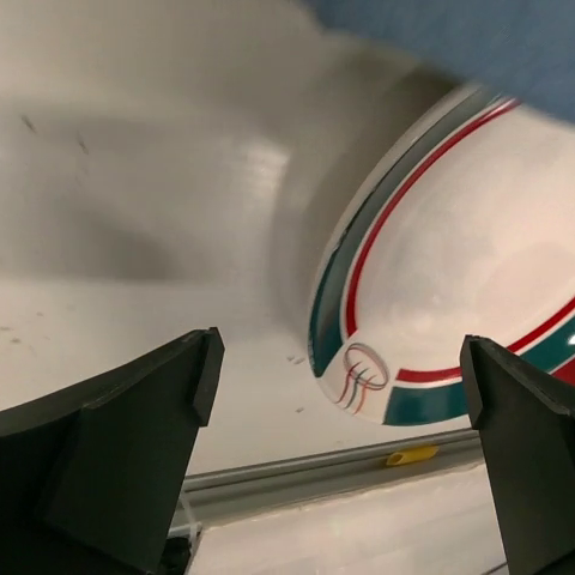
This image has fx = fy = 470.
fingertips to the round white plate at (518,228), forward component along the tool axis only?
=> 0.074 metres
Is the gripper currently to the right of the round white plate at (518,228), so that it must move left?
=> No
